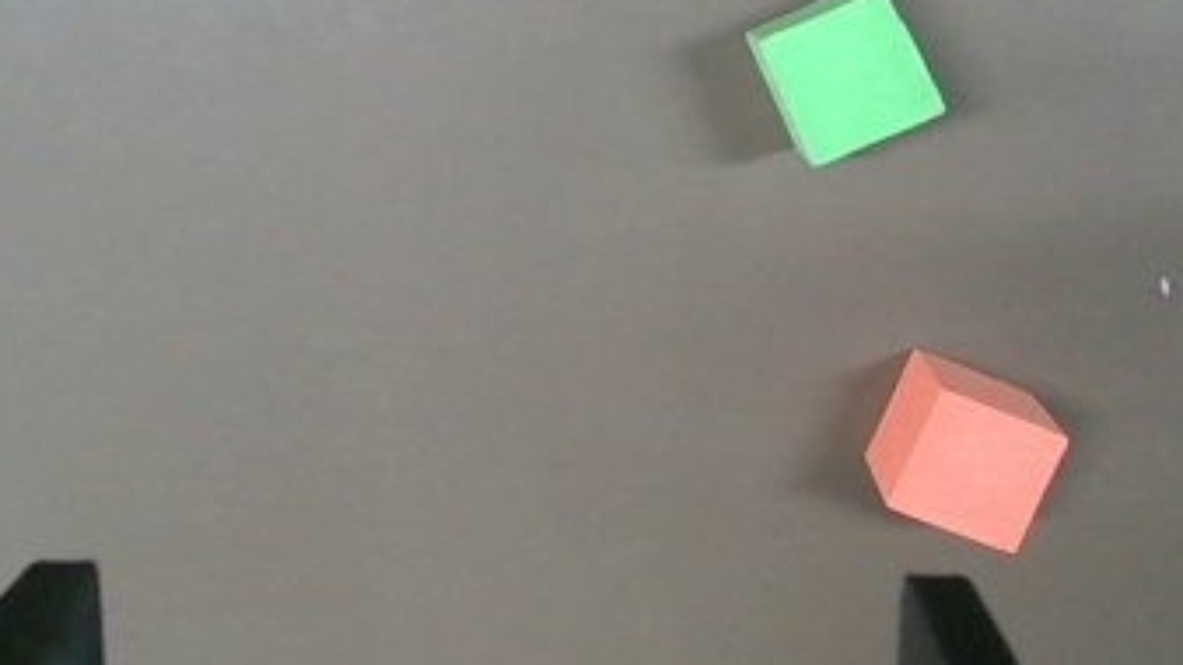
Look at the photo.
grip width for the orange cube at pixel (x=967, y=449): 0.081 m.
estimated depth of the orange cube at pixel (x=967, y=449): 0.596 m.
